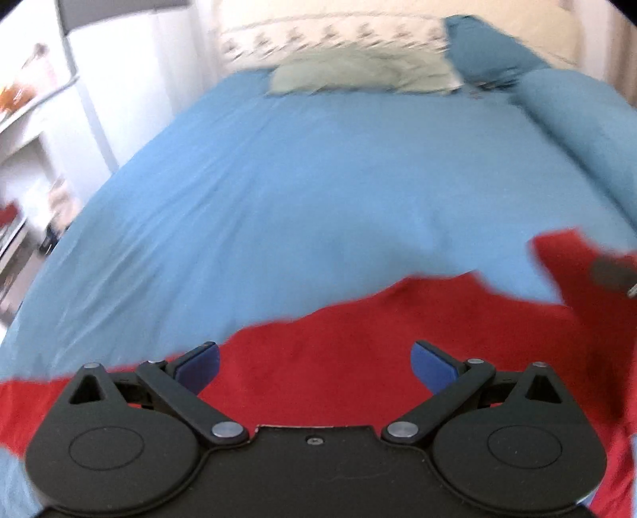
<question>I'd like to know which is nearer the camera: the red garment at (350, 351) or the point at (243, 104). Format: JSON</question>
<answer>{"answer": "red garment at (350, 351)"}</answer>
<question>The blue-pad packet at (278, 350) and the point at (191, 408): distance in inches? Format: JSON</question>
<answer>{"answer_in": null}</answer>
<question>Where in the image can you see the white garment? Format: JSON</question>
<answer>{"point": null}</answer>
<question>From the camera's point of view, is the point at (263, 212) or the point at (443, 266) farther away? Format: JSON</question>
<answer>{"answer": "point at (263, 212)"}</answer>
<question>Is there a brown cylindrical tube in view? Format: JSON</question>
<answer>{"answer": false}</answer>
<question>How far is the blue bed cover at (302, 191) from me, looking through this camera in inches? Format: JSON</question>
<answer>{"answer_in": 17.4}</answer>
